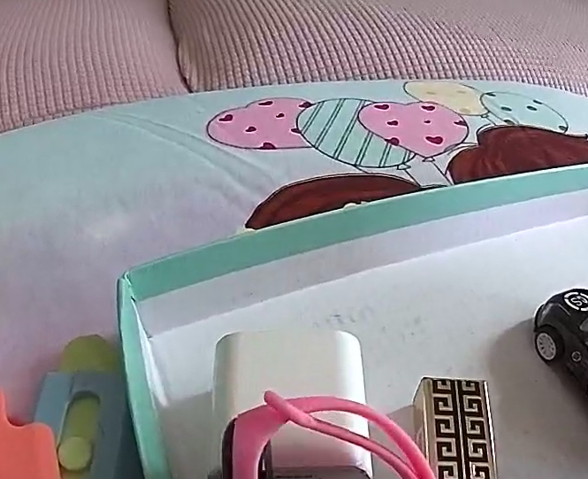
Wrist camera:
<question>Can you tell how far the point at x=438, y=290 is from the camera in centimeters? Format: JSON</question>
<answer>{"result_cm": 19.7}</answer>
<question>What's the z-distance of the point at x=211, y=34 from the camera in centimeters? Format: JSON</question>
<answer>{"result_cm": 48.3}</answer>
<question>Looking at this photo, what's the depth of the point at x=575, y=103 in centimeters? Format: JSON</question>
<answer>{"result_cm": 35.9}</answer>
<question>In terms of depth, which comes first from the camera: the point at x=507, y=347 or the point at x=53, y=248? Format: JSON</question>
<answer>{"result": "point at x=507, y=347"}</answer>
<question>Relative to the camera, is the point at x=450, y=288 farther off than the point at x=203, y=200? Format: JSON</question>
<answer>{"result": false}</answer>
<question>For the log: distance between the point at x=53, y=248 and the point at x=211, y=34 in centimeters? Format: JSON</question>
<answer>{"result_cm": 33.1}</answer>
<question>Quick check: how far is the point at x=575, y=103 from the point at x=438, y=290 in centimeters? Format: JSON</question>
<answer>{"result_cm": 25.6}</answer>
